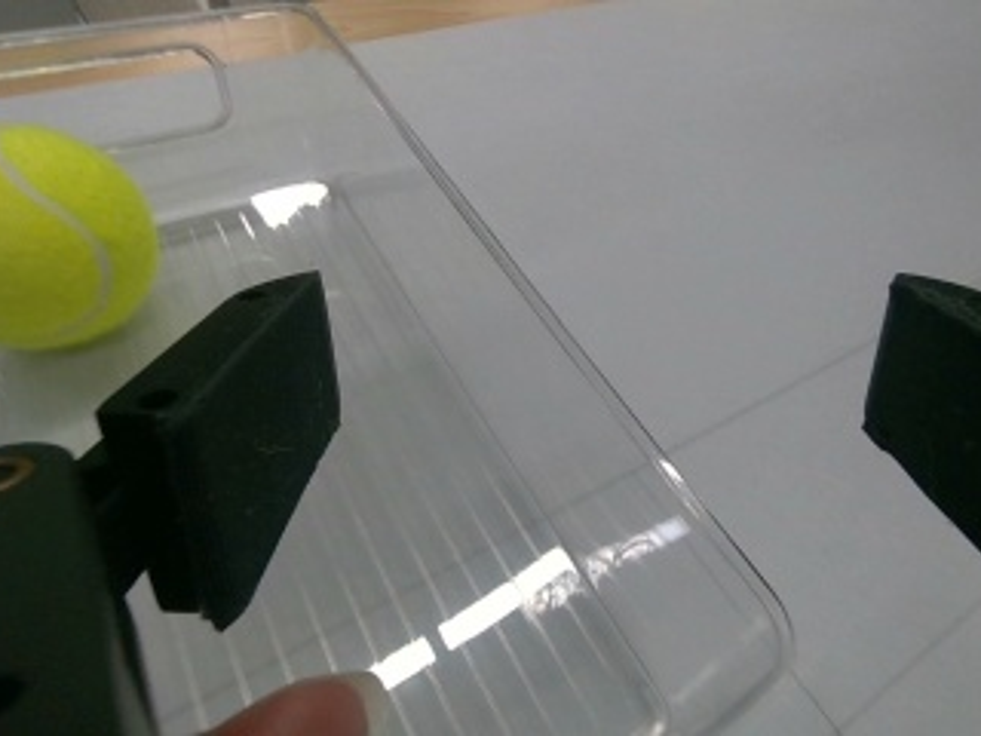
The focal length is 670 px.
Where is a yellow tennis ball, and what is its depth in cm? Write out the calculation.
Pixel: (22, 231)
Endpoints: (35, 127), (35, 348)
Size in the image = 348 - 127 = 221 px
Actual size: about 6.4 cm
Depth = focal length * actual size / size in the image = 670 * 6.4 / 221 = 19.4 cm
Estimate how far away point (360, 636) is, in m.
0.172
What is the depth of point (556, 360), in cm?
24.3
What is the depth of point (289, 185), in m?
0.286
